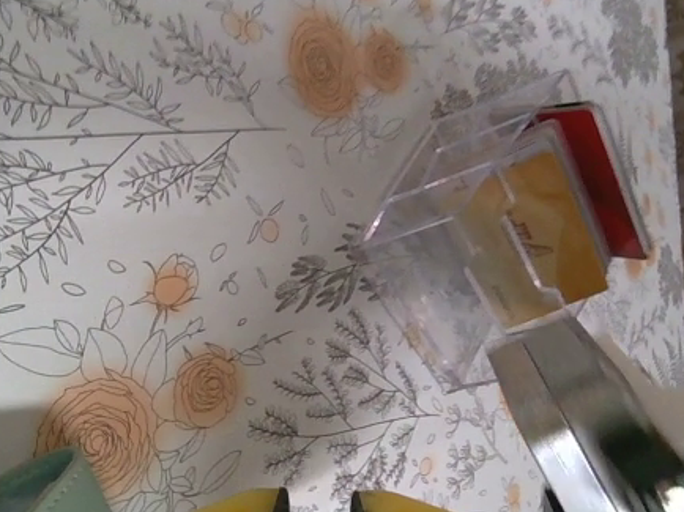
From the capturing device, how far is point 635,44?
1.791 feet

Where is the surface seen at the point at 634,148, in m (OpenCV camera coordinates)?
(0.244, -0.089, 0.531)

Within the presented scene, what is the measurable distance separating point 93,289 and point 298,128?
109 millimetres

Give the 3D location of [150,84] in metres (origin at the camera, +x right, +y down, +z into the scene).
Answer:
(-0.064, -0.057, 0.204)

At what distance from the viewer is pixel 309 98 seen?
258mm

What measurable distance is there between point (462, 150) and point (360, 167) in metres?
0.048

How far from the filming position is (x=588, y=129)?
0.272 m

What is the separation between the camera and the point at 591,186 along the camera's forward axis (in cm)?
28.9

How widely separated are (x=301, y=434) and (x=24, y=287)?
0.122 meters

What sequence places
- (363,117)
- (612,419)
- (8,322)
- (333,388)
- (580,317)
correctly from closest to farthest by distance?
(612,419) < (8,322) < (333,388) < (363,117) < (580,317)

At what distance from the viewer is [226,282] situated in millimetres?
221

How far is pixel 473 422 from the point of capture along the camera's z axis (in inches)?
13.19

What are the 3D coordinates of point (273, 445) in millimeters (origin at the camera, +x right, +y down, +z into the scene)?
(-27, 73, 233)

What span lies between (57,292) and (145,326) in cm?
3.1

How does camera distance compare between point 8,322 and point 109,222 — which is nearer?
point 8,322

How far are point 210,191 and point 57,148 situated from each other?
55mm

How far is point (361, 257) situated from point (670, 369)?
437 millimetres

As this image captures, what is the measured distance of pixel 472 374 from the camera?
326 millimetres

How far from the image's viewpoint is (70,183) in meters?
0.182

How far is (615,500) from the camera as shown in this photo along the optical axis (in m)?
0.115

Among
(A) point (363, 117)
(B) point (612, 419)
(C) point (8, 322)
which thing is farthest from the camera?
(A) point (363, 117)

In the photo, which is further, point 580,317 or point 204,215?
point 580,317

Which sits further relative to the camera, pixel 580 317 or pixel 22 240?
pixel 580 317
